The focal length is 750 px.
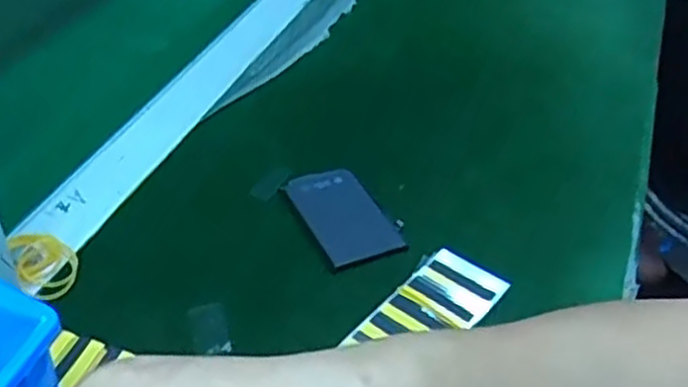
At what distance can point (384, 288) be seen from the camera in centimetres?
40.9

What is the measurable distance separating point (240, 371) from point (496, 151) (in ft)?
1.146

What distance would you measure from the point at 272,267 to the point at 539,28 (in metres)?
0.372

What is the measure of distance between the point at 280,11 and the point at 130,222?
0.287m

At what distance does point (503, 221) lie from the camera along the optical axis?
482 mm

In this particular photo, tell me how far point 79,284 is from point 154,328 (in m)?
0.055

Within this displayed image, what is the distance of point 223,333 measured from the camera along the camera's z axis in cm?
38.0

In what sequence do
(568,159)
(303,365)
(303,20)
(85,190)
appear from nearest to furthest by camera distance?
(303,365) < (85,190) < (568,159) < (303,20)

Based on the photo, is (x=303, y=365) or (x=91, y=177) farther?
(x=91, y=177)

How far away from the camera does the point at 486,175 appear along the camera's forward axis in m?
0.505

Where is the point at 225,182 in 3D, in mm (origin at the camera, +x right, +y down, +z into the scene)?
(-75, -7, 477)

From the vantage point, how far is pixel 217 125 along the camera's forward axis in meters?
0.522

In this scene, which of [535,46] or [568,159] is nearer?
[568,159]

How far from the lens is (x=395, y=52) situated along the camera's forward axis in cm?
63.0

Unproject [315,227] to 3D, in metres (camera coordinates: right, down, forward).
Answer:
(-0.017, 0.020, 0.444)

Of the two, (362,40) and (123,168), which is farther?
(362,40)

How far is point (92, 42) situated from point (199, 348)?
177.8cm

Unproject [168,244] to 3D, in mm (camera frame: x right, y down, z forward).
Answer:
(-101, 29, 431)

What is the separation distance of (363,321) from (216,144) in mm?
181

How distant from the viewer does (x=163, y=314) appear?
0.387 m

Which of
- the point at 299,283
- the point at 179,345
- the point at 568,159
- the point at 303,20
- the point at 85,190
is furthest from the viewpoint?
the point at 303,20

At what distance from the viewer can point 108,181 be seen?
18.49 inches

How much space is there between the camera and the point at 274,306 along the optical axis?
1.305 feet
